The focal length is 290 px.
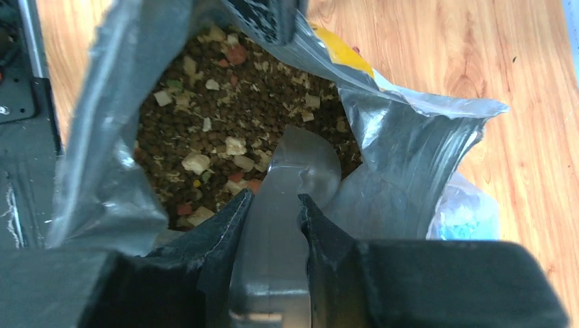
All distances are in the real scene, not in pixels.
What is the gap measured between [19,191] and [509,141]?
2.168ft

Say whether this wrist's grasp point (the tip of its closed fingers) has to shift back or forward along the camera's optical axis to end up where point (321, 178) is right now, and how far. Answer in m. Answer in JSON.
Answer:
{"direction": "forward", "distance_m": 0.033}

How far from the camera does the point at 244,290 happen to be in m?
0.087

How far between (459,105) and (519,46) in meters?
0.409

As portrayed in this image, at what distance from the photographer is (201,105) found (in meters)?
0.255

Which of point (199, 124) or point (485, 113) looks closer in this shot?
point (485, 113)

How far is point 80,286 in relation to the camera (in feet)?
0.119

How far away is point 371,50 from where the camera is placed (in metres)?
0.396

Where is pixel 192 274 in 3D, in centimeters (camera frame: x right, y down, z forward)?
(-2.0, 2.4, 6.3)

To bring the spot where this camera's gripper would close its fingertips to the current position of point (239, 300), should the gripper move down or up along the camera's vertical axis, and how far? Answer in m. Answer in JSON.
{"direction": "down", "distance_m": 0.022}

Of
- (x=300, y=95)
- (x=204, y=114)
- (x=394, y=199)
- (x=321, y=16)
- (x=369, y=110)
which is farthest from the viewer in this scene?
(x=321, y=16)

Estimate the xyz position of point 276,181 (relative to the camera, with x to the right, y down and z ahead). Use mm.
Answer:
(-5, 10, 152)

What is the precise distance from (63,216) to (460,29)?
479 millimetres

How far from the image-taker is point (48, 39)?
0.387m

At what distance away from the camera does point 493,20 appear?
1.311 ft

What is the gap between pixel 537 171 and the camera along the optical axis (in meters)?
0.398

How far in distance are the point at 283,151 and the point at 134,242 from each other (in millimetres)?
99

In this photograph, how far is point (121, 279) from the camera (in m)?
0.042

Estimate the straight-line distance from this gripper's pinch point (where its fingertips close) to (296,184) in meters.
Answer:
0.013

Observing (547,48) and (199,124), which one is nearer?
(199,124)

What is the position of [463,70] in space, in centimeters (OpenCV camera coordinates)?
(24.2, -12.5, 39.8)

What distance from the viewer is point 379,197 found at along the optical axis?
16.1 centimetres

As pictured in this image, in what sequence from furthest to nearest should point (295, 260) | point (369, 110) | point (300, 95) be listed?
1. point (300, 95)
2. point (369, 110)
3. point (295, 260)

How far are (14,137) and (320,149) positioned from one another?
0.424 metres

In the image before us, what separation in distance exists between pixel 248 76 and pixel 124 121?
0.165 m

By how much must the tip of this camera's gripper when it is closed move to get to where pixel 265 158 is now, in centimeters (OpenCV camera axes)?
(-1.5, -2.2, 14.1)
